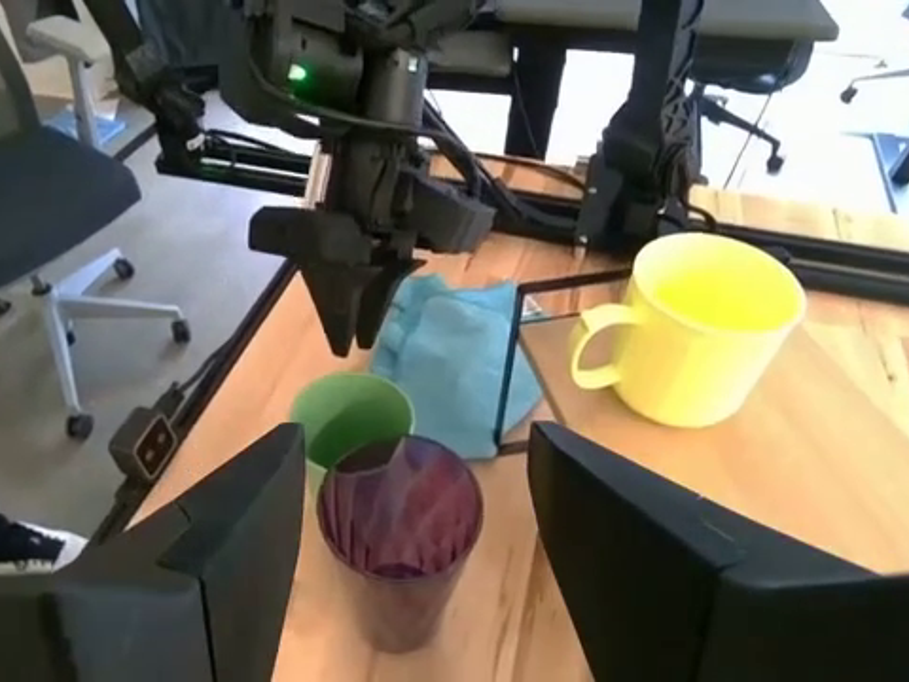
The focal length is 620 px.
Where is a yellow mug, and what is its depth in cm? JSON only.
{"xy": [739, 315], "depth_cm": 36.6}
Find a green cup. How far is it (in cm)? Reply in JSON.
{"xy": [351, 408], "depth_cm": 45.3}
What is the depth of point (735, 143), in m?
2.824
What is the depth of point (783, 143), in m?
2.822
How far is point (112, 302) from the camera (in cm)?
184.3
